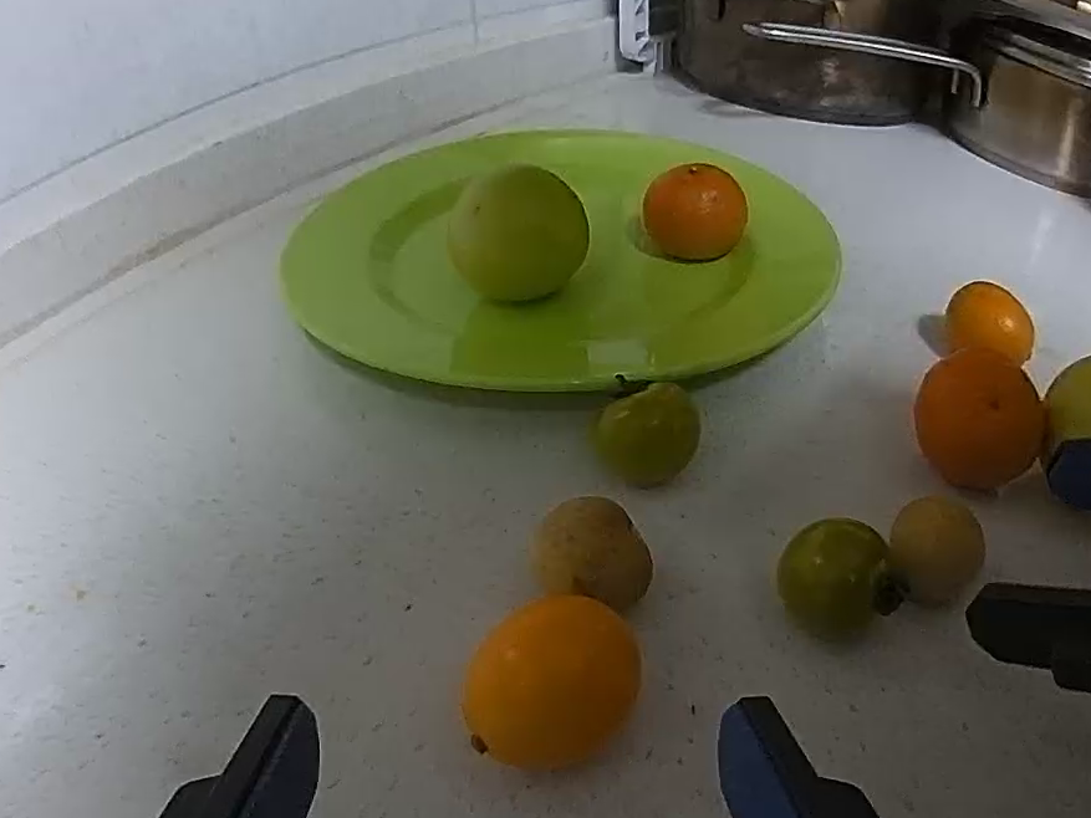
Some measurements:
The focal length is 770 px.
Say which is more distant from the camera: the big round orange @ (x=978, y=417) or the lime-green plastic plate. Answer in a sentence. Checking the big round orange @ (x=978, y=417) against the lime-green plastic plate, the farther from the camera turns out to be the lime-green plastic plate.
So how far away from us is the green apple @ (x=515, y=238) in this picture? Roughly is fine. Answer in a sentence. The distance from the camera to the green apple @ (x=515, y=238) is 25 cm.
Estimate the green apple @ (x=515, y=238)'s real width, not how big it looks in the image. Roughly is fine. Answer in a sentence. The green apple @ (x=515, y=238) measures 5 cm across.
